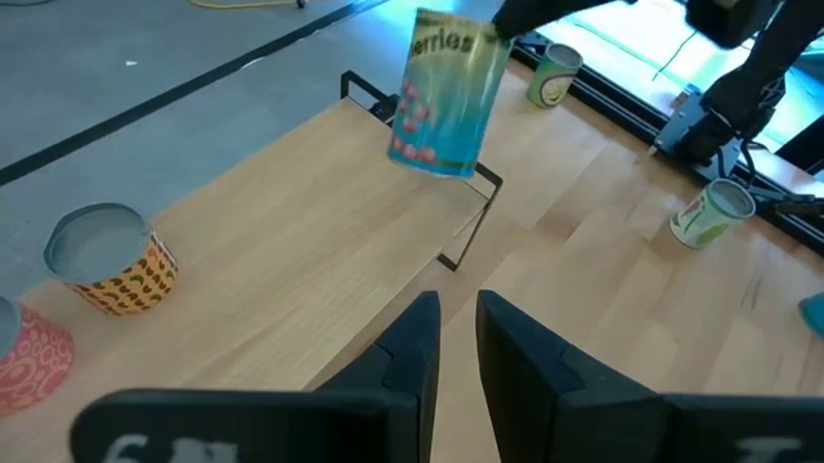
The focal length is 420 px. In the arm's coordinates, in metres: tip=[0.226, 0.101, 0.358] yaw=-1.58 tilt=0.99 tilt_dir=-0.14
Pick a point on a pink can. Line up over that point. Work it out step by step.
Pink can: at (35, 341)
Where the gripper would land: below the picture
Error right in the picture ≈ -0.208 m
Error up in the picture ≈ 0.045 m
Picture right, in the arm's axes = (cos(yaw), sin(yaw)) = (cos(-1.58), sin(-1.58)) = (-0.009, -1.000)
Picture up, in the arm's axes = (-sin(yaw), cos(yaw)) = (1.000, -0.009)
Move = error right × picture right + error up × picture up = -0.208 × (-0.009, -1.000) + 0.045 × (1.000, -0.009) = (0.047, 0.208) m
New position = tip + move = (0.226, 0.101) + (0.047, 0.208) = (0.273, 0.309) m
Distance to move = √(0.047² + 0.208²) = 0.213 m
Already lined up (within 0.02 m)? 0.213 ≥ 0.02, so no
